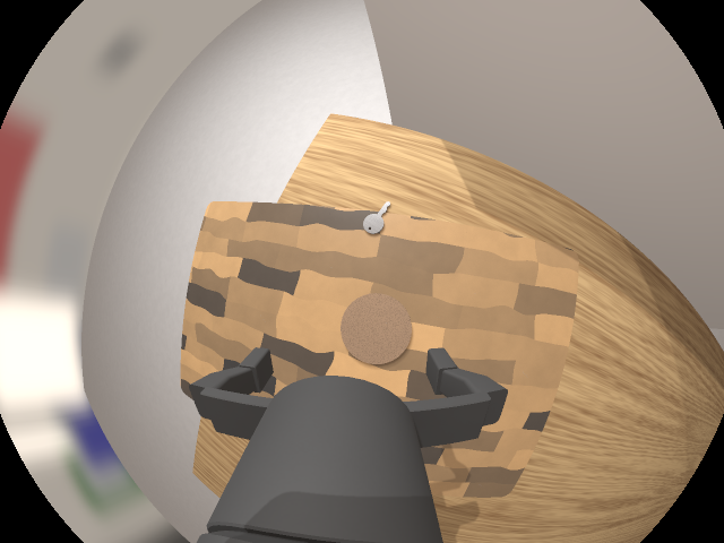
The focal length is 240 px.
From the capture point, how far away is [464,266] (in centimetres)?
28.0

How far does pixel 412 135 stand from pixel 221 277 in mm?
380

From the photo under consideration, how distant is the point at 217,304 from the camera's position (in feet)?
1.161

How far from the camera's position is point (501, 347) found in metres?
0.256

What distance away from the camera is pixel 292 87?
142.8 cm

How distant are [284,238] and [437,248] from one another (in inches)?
8.40

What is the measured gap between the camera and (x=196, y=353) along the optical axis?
355mm

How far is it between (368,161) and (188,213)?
5.837ft

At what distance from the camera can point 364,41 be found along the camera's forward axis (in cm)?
137.2

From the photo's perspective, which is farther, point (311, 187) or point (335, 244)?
point (311, 187)

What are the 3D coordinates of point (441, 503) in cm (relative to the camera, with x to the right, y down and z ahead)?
(12.2, 35.6, 23.3)

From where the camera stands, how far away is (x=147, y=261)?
1558 millimetres

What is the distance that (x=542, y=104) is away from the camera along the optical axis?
30.3 centimetres

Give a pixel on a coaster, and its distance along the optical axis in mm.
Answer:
[376, 328], 290 mm

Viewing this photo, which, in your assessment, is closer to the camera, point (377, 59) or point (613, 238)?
point (613, 238)

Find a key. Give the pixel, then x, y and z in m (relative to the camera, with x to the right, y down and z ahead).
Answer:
(376, 221), at (0.018, -0.065, 0.309)

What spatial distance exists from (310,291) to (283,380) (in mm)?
138

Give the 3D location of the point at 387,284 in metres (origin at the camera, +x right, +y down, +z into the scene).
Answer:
(0.032, 0.016, 0.298)
